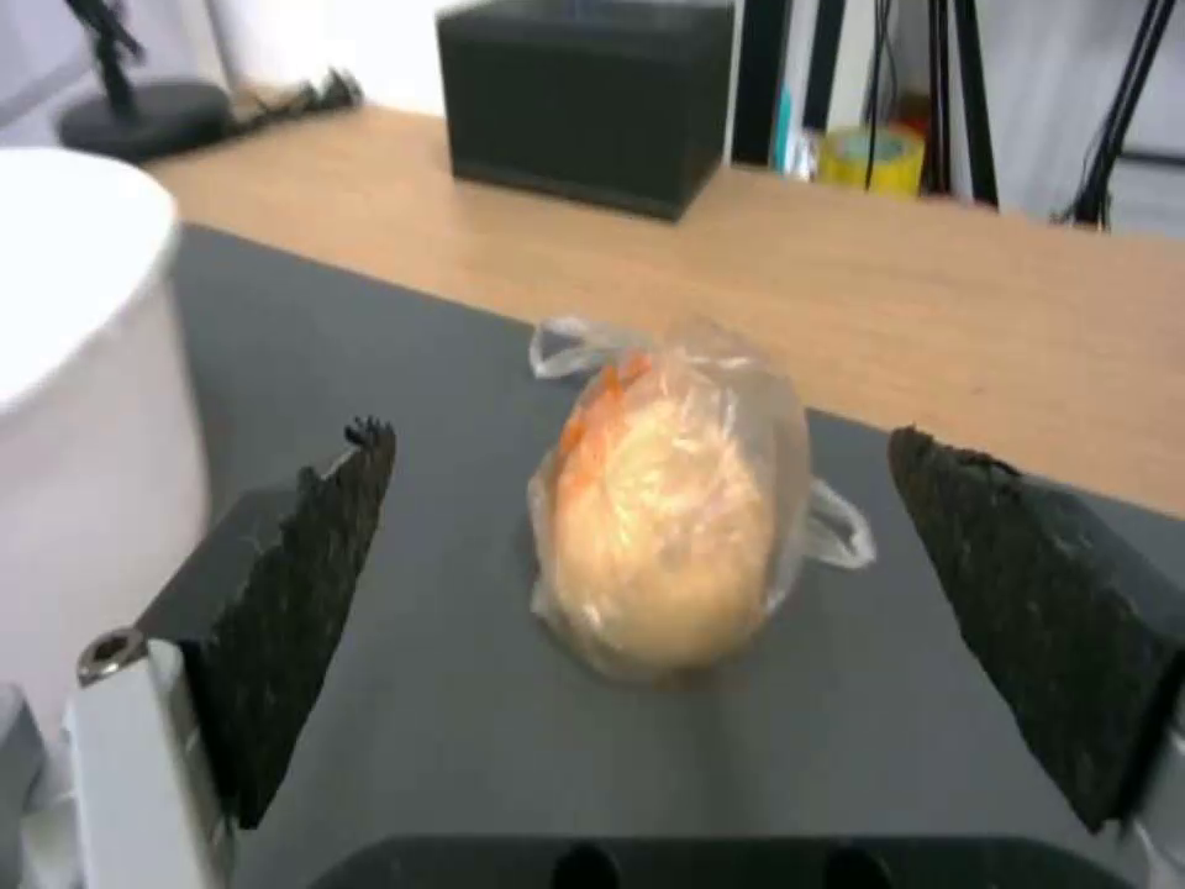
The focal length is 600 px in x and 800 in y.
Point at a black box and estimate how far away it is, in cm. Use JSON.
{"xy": [579, 105], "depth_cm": 43.8}
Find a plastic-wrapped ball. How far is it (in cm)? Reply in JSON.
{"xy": [665, 517], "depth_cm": 18.8}
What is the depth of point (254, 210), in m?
0.48
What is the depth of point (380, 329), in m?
0.34
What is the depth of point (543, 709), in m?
0.19
